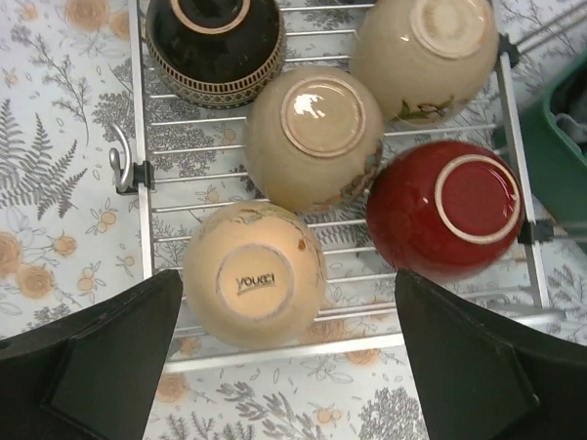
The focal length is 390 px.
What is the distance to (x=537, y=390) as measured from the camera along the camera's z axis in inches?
2.46

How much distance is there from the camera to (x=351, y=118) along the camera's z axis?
0.259 meters

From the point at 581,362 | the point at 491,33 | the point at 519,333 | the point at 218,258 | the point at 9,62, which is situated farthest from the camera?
the point at 9,62

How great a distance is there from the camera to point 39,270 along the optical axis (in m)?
0.329

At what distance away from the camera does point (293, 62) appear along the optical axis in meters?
0.371

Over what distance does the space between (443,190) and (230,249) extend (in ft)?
0.476

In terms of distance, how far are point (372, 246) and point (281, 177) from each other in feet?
0.422

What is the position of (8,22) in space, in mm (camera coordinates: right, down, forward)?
(-263, -182, 353)

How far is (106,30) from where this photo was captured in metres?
0.360

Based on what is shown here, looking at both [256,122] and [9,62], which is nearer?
[256,122]

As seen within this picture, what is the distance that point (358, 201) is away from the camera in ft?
1.178

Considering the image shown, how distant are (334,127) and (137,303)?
7.37 inches

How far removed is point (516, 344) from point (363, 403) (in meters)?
0.300

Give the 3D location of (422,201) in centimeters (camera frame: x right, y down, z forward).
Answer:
(8.8, -1.3, 26.2)

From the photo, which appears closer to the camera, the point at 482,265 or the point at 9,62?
the point at 482,265

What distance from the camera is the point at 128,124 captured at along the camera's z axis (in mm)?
351

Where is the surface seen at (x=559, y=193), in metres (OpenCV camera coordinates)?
(0.233, -0.023, 0.335)

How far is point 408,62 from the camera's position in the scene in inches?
11.09

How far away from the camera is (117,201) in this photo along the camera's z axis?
342 mm

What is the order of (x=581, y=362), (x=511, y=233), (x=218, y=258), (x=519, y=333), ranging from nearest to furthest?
(x=581, y=362), (x=519, y=333), (x=218, y=258), (x=511, y=233)

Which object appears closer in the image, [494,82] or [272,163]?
[272,163]

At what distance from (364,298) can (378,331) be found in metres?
0.033
